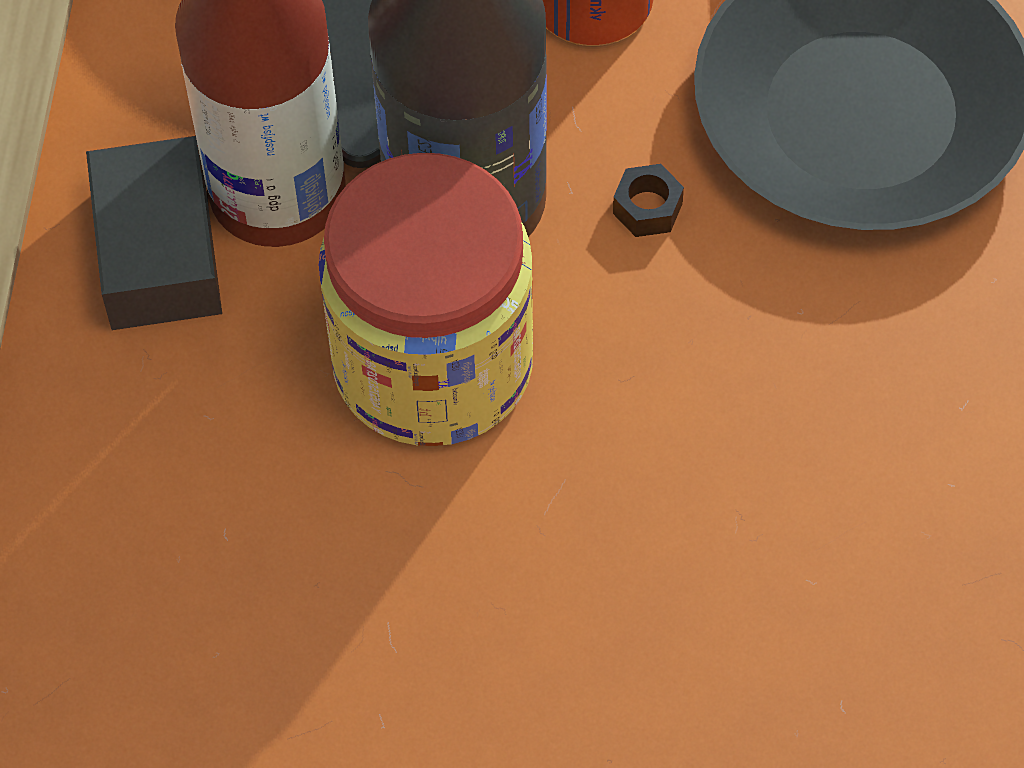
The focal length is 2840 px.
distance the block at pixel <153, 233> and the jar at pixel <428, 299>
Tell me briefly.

It comes to 152 mm.

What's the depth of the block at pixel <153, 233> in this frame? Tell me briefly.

Approximately 1146 mm.

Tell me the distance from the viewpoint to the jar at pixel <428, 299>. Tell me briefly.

I'd estimate 1050 mm.

